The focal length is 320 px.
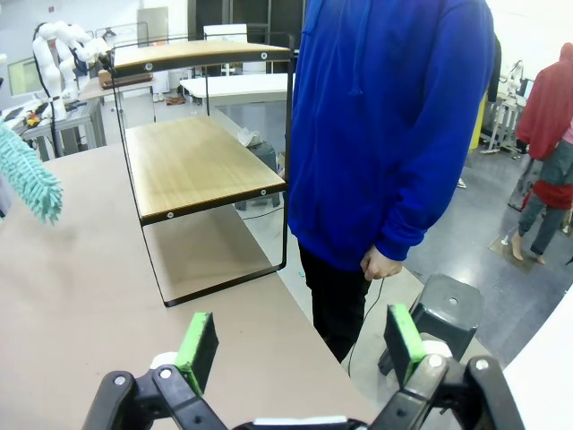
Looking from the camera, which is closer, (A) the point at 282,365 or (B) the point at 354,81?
(A) the point at 282,365

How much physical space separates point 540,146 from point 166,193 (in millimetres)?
1970

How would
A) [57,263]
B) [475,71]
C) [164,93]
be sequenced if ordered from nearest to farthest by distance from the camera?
[475,71] < [57,263] < [164,93]

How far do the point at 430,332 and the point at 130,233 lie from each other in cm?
102.9

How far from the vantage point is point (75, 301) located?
1.453 feet

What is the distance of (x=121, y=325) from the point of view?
1.368 ft

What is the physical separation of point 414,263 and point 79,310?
1.772m

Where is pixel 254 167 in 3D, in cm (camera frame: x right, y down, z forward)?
(-5.0, -8.6, 48.9)

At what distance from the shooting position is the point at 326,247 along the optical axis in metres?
0.698

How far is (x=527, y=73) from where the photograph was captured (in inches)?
136.62

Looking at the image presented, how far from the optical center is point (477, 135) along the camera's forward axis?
8.521 feet

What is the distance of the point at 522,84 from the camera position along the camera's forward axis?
3291 mm

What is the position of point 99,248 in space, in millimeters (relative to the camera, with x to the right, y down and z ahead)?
(-367, 50, 557)

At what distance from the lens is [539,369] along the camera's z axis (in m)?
0.353

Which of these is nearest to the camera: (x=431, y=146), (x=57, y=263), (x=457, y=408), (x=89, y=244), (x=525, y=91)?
(x=457, y=408)

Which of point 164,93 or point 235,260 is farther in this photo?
point 164,93

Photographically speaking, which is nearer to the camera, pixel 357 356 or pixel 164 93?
pixel 357 356

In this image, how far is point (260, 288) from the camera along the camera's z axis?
50.3 cm

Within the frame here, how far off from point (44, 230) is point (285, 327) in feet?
1.934

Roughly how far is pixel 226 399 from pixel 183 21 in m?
6.567

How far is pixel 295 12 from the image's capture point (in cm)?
656.7

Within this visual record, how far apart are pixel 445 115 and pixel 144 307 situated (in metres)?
0.540

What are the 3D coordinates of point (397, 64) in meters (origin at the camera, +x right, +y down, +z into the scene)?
(0.166, -0.238, 0.422)
